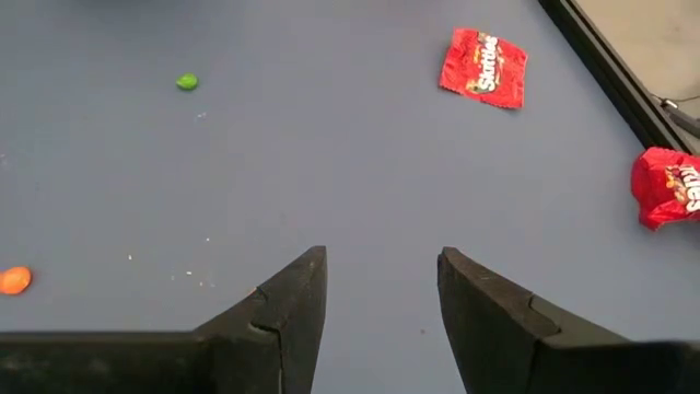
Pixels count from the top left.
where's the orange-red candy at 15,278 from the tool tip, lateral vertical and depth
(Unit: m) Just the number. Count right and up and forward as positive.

[-0.194, -0.053, 0.068]

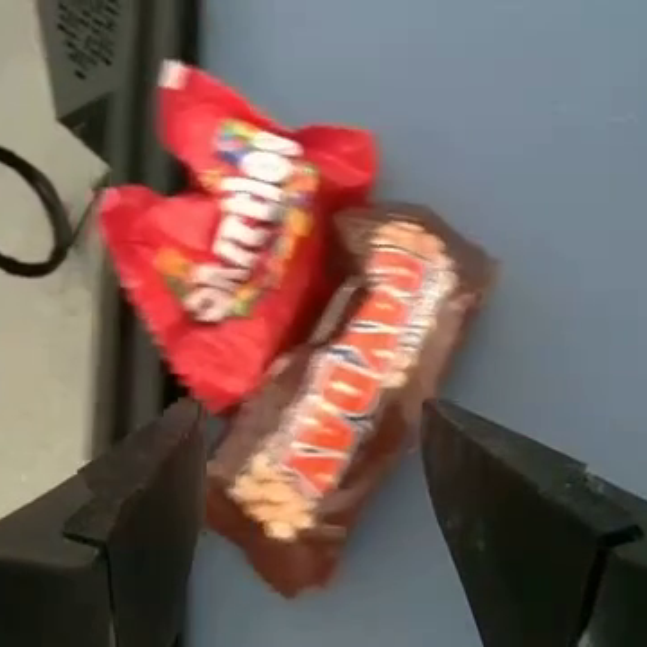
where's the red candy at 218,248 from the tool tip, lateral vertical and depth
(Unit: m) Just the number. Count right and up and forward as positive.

[-0.021, 0.028, 0.031]

